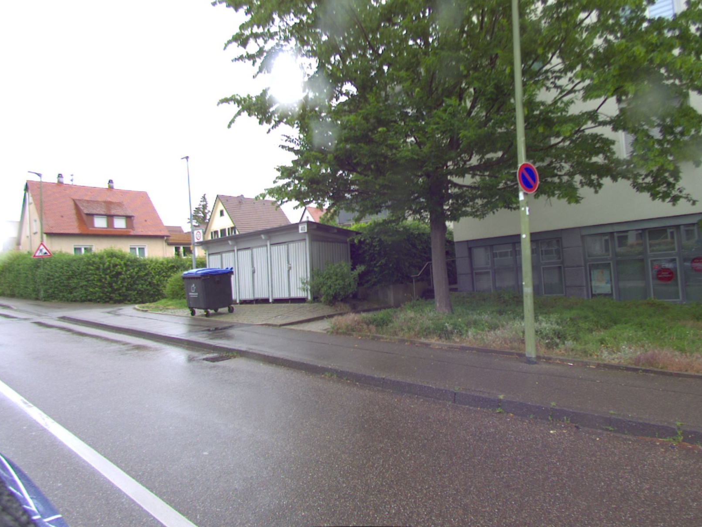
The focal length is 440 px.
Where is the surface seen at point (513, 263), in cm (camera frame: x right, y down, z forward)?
(474, 0, 1258)

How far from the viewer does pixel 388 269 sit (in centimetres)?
1332

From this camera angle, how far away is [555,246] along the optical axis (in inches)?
461

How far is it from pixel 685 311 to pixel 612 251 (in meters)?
2.95

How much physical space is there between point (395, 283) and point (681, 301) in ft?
24.3

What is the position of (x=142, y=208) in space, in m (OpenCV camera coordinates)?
(-21.75, -5.59, 46.34)

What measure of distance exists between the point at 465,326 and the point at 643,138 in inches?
149

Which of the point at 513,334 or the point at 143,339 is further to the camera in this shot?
the point at 143,339

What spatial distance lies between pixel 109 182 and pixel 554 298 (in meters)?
47.2

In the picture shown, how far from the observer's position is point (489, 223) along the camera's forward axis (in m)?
12.6

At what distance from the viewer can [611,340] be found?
20.5ft

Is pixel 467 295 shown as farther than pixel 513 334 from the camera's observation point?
Yes

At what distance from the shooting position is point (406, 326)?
7.87 meters

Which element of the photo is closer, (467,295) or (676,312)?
(676,312)

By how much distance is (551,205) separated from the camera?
11441 mm

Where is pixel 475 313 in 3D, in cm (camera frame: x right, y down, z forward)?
(243, 94, 841)

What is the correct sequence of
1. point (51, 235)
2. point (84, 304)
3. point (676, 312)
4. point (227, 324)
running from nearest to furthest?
point (676, 312) → point (227, 324) → point (84, 304) → point (51, 235)

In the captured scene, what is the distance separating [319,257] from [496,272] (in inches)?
203

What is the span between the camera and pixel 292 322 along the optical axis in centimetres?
1009

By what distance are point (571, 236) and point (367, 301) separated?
232 inches

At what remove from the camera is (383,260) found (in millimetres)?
13283

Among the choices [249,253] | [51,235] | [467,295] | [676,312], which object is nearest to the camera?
[676,312]

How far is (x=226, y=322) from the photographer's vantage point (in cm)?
1141
